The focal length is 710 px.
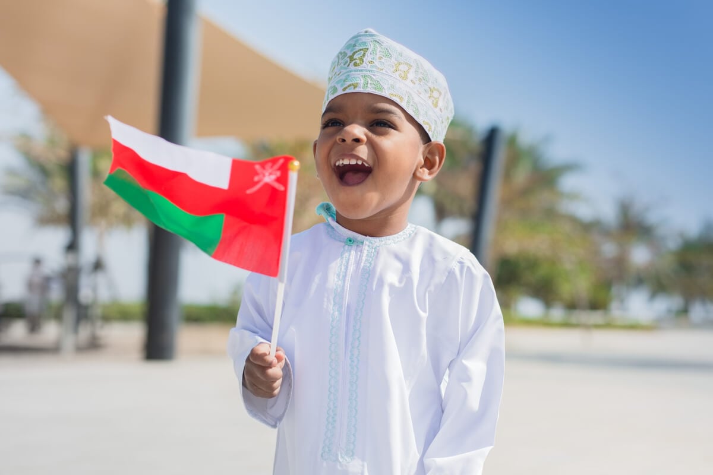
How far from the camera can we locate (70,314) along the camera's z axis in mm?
8109

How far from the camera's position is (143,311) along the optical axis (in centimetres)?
1838

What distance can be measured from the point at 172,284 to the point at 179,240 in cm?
48

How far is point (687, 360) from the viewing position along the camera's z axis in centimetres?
1357

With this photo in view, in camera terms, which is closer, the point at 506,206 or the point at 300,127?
the point at 300,127

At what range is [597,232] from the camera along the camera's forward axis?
42.9m

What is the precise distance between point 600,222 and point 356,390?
1751 inches

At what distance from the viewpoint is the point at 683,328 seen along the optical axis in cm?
3516

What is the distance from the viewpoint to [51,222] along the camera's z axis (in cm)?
2773

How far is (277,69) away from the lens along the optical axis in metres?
8.19

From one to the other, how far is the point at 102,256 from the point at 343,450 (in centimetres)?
901

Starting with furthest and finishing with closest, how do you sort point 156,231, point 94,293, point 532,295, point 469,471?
point 532,295
point 94,293
point 156,231
point 469,471

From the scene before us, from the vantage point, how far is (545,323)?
28547 millimetres

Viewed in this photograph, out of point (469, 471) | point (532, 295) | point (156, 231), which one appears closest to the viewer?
point (469, 471)

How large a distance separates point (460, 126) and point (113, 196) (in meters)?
12.1

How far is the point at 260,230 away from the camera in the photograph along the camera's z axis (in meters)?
1.68

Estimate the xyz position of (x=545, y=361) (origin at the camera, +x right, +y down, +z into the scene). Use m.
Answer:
(3.06, 2.02, 11.55)

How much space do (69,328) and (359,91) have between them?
7.43 m

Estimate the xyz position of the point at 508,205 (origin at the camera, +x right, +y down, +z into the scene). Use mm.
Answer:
(5157, -1076, 24078)

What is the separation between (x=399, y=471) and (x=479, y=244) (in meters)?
9.27

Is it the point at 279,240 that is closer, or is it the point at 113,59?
the point at 279,240

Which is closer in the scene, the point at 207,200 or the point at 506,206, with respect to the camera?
the point at 207,200

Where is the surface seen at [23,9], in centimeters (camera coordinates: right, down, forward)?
(-339, -232, 724)
